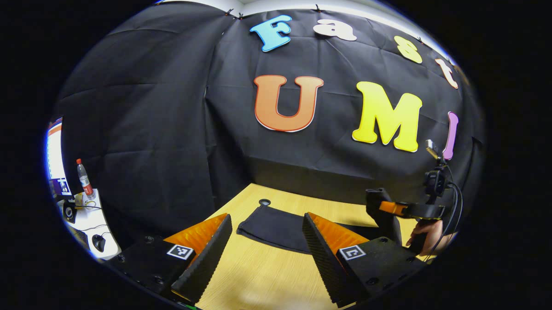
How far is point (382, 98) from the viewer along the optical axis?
46.9cm

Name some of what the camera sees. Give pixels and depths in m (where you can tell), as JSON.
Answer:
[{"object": "black cloth wall", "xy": [162, 127], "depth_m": 0.505}, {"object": "monitor", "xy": [55, 154]}, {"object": "bottle", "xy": [84, 178]}, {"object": "wooden table", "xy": [263, 274]}, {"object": "side desk", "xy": [93, 228]}, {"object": "jeans", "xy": [277, 230], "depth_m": 0.408}]

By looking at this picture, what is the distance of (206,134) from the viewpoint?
733mm

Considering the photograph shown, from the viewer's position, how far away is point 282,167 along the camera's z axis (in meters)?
0.69

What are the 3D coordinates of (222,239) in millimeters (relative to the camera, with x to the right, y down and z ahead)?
(-46, 84, 102)

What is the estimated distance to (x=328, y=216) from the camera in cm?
55.4

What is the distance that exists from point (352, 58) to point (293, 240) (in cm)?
86.0

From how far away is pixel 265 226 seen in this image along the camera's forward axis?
0.42 metres

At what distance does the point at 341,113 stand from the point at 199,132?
0.70 m

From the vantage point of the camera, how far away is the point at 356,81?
0.50 metres

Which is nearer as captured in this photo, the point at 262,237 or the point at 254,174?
the point at 262,237

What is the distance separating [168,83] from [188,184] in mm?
585

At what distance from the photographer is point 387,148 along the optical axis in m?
0.51

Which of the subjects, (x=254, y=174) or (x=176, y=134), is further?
(x=254, y=174)

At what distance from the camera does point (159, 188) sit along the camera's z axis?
0.51 meters

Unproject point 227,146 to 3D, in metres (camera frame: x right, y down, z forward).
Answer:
(-0.266, -0.053, 0.772)

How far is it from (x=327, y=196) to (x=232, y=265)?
571 millimetres

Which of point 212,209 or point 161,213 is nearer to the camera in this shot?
point 161,213
